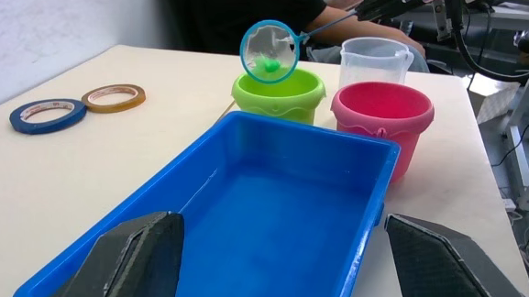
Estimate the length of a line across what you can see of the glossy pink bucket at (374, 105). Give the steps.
Physical span: about 9.8 cm
Edges: (352, 84), (416, 145)
Span in the image = sqrt((416 - 352)^2 + (145 - 84)^2) = 88 px
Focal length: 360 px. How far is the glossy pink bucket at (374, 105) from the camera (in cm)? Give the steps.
Distance = focal length * physical span / span in the image = 360 * 9.8 / 88 = 40.1 cm
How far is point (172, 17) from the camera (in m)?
1.006
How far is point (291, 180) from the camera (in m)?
0.388
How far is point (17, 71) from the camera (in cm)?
61.8
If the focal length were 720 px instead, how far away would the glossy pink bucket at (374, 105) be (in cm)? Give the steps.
Distance = focal length * physical span / span in the image = 720 * 9.8 / 88 = 80.2 cm
